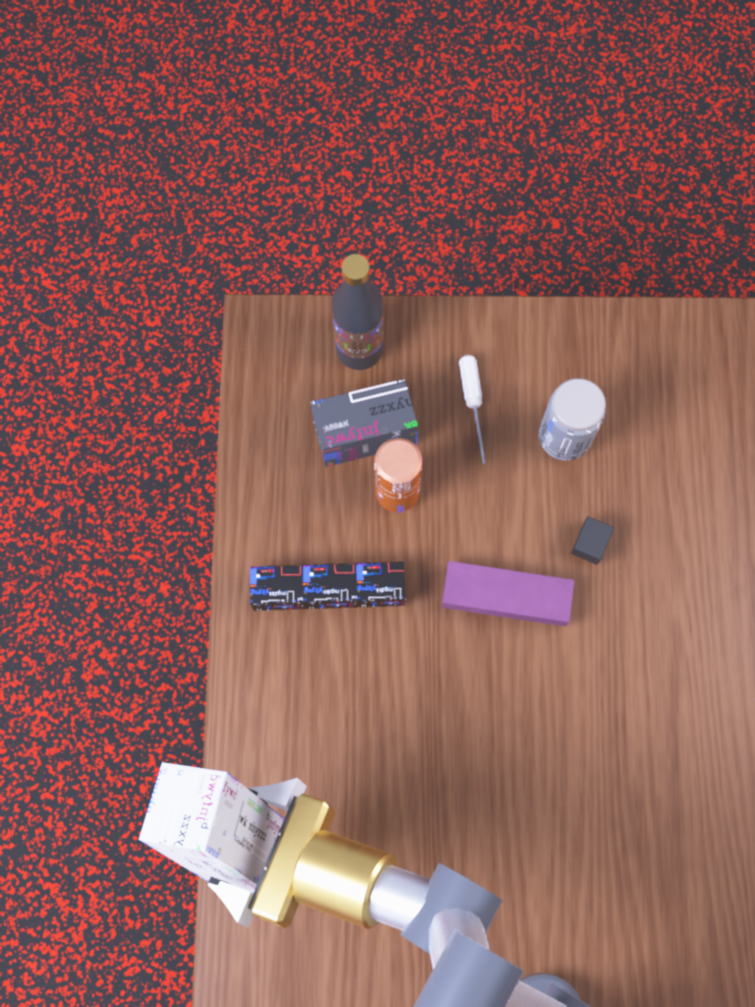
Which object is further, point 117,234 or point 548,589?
point 117,234

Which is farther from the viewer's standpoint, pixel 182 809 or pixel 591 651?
pixel 591 651

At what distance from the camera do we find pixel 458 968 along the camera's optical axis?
1.038 metres

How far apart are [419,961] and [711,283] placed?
4.934ft

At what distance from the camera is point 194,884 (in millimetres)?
2171

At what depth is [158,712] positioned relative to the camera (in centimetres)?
224.9

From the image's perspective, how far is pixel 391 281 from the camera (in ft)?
8.092

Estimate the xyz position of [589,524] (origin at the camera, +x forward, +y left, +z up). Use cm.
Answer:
(153.7, -25.2, -2.5)

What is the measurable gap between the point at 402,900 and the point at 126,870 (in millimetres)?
1153

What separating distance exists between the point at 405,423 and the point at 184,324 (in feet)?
3.379

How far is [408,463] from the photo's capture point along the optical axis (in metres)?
1.451

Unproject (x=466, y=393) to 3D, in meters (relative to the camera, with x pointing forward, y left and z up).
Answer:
(1.600, -0.110, 0.136)

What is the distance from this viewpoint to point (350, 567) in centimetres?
151.4

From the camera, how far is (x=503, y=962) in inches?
40.79

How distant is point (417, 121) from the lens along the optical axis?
2.559 meters

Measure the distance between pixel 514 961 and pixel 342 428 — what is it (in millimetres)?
636

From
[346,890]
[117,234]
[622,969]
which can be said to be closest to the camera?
[346,890]
